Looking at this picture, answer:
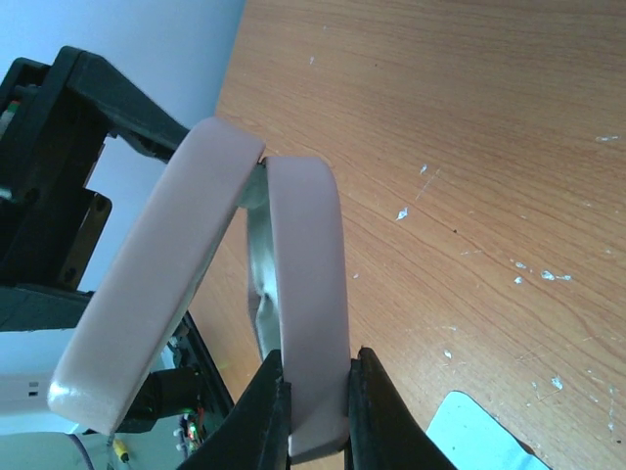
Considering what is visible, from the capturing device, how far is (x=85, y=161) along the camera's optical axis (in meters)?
0.184

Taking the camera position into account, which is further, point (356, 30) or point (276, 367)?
point (356, 30)

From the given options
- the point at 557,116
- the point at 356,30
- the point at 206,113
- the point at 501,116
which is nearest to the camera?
the point at 557,116

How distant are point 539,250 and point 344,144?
0.198 meters

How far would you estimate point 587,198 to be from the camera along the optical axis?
20.8 cm

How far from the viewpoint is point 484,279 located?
24.9 cm

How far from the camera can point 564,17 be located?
0.224 m

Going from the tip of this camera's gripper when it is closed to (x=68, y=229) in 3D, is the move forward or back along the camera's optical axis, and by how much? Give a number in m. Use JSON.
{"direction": "forward", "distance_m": 0.091}

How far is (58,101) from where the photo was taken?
0.504 feet

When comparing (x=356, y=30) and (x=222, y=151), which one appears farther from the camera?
(x=356, y=30)

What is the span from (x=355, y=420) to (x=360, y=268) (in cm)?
27.7

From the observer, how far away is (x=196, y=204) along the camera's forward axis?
81 mm

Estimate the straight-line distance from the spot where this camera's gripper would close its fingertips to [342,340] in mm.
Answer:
24

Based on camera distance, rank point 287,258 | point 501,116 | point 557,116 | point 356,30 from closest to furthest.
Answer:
point 287,258
point 557,116
point 501,116
point 356,30

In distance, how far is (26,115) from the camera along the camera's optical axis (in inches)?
5.95

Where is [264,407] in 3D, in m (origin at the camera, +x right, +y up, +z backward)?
(-0.008, -0.029, -0.063)

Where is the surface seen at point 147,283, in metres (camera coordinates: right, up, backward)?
(-0.033, -0.010, -0.077)

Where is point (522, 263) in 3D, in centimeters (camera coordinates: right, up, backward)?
(12.8, -1.9, -23.1)

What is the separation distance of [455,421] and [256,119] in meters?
0.405

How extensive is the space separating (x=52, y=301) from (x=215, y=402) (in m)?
0.407

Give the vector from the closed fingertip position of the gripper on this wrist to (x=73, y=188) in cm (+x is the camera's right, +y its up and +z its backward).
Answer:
(-11.6, 5.4, -8.6)

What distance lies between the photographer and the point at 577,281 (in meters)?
0.208

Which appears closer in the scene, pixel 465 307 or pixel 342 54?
pixel 465 307

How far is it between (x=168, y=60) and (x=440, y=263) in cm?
55.0

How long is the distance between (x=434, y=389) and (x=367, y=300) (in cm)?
8.7

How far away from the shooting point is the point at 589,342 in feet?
0.662

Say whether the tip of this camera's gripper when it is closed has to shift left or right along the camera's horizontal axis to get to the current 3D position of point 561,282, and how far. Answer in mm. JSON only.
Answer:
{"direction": "right", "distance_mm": 139}
